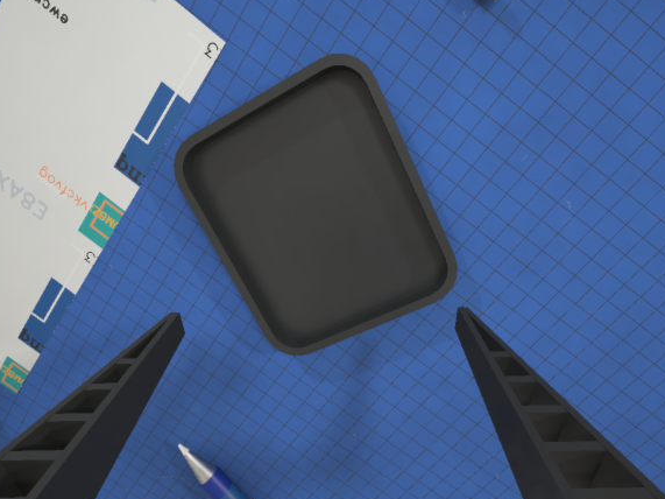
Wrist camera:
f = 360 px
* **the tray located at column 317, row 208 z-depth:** 21.0 centimeters
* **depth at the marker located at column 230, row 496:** 25.8 centimeters
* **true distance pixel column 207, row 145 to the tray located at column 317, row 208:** 7.2 centimeters
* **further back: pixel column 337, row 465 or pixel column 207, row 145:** pixel column 337, row 465
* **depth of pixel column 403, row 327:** 22.4 centimeters
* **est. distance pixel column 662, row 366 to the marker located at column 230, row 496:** 29.5 centimeters
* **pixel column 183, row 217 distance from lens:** 22.6 centimeters
